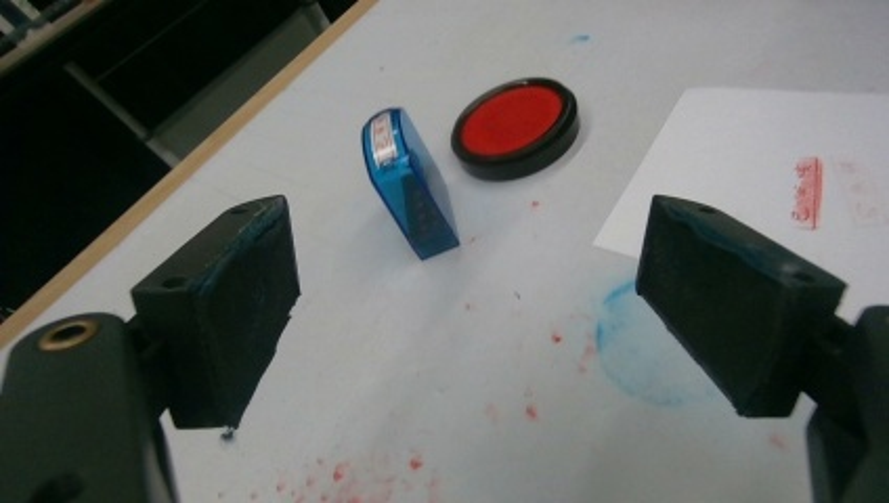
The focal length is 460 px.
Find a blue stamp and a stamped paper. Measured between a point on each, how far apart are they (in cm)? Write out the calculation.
Blue stamp: at (412, 189), depth ≈ 19.1 cm
Stamped paper: at (755, 166), depth ≈ 18.2 cm
Offset in the image plane ≈ 14.0 cm
Depth offset = 19.1 − 18.2 = 0.9 cm
Distance = √(offset in the image plane² + depth offset²) = √(14.0² + 0.9²) = 14.0 cm
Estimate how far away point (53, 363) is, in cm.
5.9
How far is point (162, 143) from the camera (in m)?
1.47
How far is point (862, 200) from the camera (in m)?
0.16
